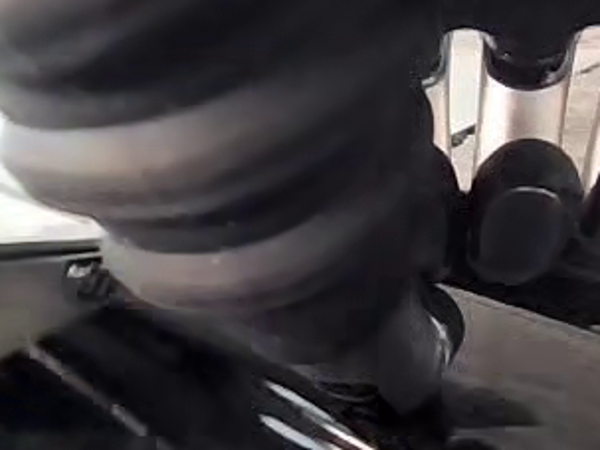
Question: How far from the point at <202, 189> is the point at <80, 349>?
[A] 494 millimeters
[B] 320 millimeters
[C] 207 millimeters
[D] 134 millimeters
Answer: D

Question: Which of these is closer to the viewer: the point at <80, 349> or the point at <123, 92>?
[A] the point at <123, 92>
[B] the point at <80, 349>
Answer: A

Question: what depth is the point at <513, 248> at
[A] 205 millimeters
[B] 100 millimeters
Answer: B

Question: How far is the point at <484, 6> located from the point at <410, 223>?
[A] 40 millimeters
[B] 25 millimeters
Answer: B

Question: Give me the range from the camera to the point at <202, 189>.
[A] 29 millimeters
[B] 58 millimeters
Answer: B

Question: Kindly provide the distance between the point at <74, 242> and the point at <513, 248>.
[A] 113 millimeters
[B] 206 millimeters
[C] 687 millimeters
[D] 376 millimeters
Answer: A

